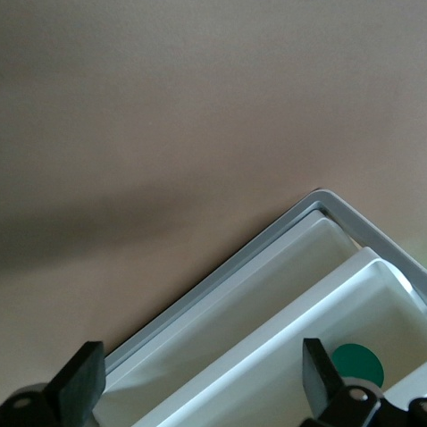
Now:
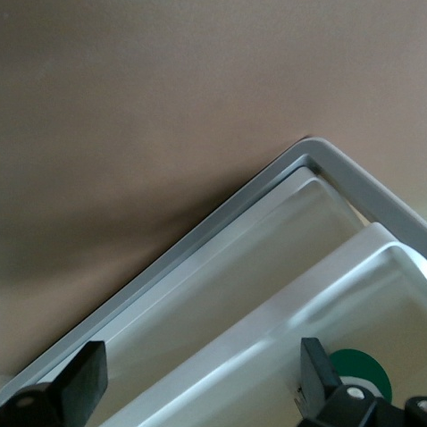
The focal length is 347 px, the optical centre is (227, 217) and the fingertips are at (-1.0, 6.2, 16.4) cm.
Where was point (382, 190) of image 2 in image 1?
[372, 226]
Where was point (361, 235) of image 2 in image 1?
[357, 255]
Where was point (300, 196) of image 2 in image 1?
[313, 231]
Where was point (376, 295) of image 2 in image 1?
[370, 300]
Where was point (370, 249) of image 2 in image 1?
[363, 264]
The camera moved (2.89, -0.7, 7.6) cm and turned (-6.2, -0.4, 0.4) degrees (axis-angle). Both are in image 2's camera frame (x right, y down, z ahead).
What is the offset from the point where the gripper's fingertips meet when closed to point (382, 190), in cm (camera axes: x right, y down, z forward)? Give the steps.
Match in image 1: (372, 226)
Lens distortion: small
With the camera's turn undone = (372, 226) rotated by (6.2, 0.4, -0.4) degrees = (375, 187)
Shift in x = 375 − 382 = -7 px, too small to triangulate
Depth by eye ≈ 17.1 cm
Right of the camera = (x − centre x) × depth ÷ focal length = (382 − 227) × 17.1 ÷ 347 = 7.6 cm
Down from the camera = (y − centre y) × depth ÷ focal length = (190 − 217) × 17.1 ÷ 347 = -1.3 cm
From the fingertips = (right, down, depth) − fingertips = (7.6, -1.3, 17.1) − (-1.0, 6.2, 16.4) = (8.6, -7.5, 0.7) cm
Is that point where the fingertips would close? no
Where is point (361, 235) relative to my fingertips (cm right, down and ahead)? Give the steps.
Match in image 1: (357, 255)
Lens distortion: small, but the parallax is too slight for a reliable depth
Depth by eye ≈ 14.9 cm
Right of the camera = (x − centre x) × depth ÷ focal length = (361 − 227) × 14.9 ÷ 347 = 5.8 cm
Down from the camera = (y − centre y) × depth ÷ focal length = (235 − 217) × 14.9 ÷ 347 = 0.8 cm
From the fingertips = (right, down, depth) − fingertips = (5.8, 0.8, 14.9) − (-1.0, 6.2, 16.4) = (6.8, -5.4, -1.5) cm
Is that point where the fingertips would close? no
